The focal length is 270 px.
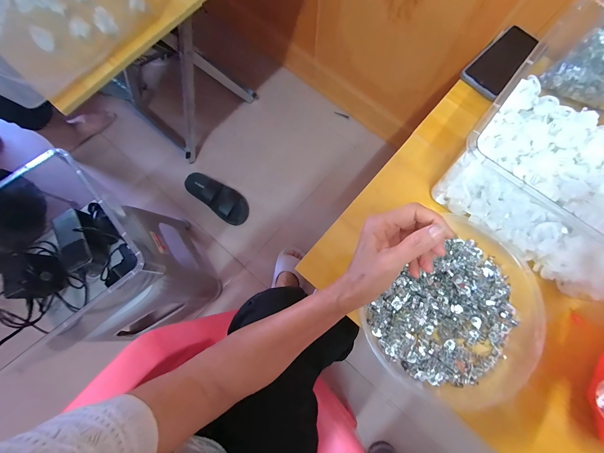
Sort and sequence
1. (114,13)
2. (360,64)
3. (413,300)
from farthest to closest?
(360,64) → (114,13) → (413,300)

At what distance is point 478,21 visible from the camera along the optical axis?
557 millimetres

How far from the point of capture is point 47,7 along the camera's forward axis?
0.464m

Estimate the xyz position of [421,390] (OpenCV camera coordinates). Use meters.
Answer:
(0.153, 0.211, 0.340)

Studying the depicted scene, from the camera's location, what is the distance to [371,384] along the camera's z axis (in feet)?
2.664

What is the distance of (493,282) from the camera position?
0.371 meters

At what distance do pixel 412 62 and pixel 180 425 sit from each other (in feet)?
2.820

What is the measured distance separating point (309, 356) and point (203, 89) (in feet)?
2.814

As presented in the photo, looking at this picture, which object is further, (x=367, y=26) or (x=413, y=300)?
(x=367, y=26)

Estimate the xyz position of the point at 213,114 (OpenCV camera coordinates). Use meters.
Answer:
(-0.332, -0.422, 0.994)

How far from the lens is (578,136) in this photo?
40.1cm

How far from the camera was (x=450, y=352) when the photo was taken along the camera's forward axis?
0.355 metres

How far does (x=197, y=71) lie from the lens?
0.787 m

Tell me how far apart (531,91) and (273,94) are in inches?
34.91

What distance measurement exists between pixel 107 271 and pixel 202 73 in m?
0.626

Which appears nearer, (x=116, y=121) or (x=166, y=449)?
(x=166, y=449)

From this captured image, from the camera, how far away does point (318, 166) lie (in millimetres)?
1036

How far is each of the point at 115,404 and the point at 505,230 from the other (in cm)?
49.1

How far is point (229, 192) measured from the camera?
900 millimetres

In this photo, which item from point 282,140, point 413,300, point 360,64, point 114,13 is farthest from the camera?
point 282,140

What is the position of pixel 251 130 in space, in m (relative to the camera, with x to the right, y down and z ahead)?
(-0.203, -0.386, 1.065)

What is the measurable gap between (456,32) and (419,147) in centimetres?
37.8

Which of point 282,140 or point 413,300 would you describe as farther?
point 282,140
